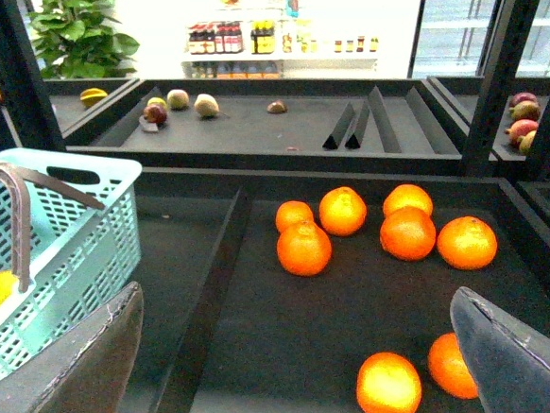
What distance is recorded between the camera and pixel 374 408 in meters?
0.431

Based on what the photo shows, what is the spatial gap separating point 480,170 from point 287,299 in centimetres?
53.3

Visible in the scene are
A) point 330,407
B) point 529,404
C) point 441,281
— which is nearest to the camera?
point 529,404

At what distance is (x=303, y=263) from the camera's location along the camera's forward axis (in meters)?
0.657

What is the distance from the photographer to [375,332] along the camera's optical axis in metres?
0.581

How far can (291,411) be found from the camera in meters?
0.479

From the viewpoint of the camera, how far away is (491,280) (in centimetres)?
66.0

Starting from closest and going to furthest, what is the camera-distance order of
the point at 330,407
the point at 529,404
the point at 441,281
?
1. the point at 529,404
2. the point at 330,407
3. the point at 441,281

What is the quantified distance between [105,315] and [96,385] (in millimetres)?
14

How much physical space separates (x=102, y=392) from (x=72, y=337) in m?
0.014

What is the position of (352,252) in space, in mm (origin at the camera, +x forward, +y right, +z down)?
(736, 152, 91)

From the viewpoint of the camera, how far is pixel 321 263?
666 mm

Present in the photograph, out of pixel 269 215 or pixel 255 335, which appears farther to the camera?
pixel 269 215

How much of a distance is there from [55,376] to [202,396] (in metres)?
0.497

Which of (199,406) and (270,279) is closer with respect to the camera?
(199,406)

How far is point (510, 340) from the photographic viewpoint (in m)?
0.079

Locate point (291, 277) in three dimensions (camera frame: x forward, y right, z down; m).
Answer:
(0.685, 0.030, 0.129)

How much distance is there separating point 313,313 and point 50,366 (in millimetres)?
579

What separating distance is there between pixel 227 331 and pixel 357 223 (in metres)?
0.332

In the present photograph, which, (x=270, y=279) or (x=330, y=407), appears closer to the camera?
(x=330, y=407)

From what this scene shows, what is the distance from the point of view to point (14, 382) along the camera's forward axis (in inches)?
2.47

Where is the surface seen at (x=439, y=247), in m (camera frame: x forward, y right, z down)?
(0.692, 0.301, 0.075)

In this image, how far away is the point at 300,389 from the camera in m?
0.506
